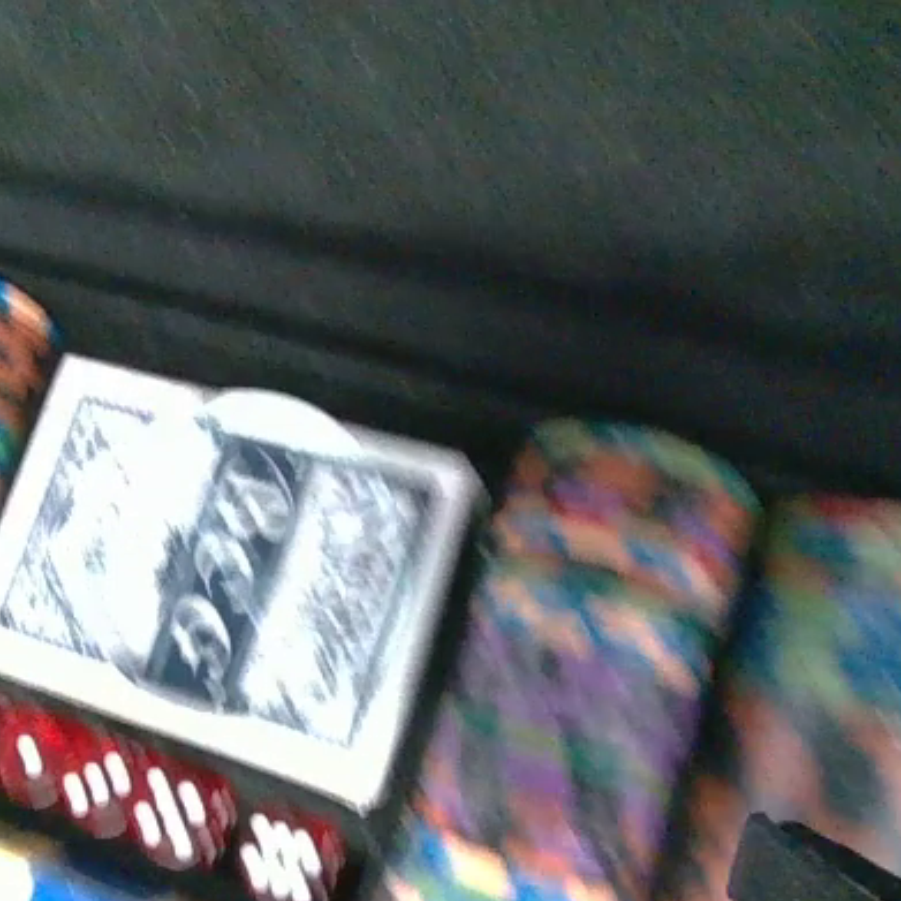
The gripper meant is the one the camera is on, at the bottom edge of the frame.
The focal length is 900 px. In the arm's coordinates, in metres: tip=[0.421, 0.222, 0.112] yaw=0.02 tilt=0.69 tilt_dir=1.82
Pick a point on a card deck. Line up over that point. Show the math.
Card deck: at (220, 565)
Spot straight below the gripper: (397, 836)
Gap right in the image ≈ -0.033 m
Gap up in the image ≈ 0.049 m
Image right, in the arm's axes = (cos(yaw), sin(yaw)) = (cos(0.02), sin(0.02)) = (1.000, 0.020)
Image up, in the arm's axes = (-sin(yaw), cos(yaw)) = (-0.020, 1.000)
Move = gap right × image right + gap up × image up = -0.033 × (1.000, 0.020) + 0.049 × (-0.020, 1.000) = (-0.034, 0.048) m
Target = tip + move = (0.421, 0.222) + (-0.034, 0.048) = (0.387, 0.270) m
Distance to move = √((-0.034)² + 0.048²) = 0.059 m
Lined up already (within 0.02 m)? 0.059 ≥ 0.02, so no
